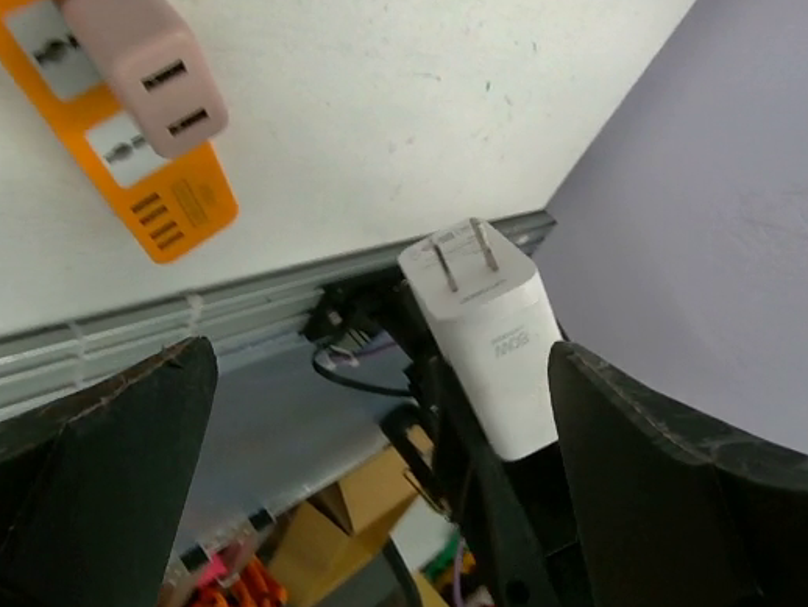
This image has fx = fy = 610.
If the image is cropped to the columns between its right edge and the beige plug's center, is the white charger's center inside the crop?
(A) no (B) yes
B
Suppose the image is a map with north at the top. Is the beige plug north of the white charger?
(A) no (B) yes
B
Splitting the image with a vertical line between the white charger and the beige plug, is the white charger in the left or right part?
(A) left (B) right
B
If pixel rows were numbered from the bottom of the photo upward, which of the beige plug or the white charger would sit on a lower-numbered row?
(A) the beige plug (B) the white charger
B
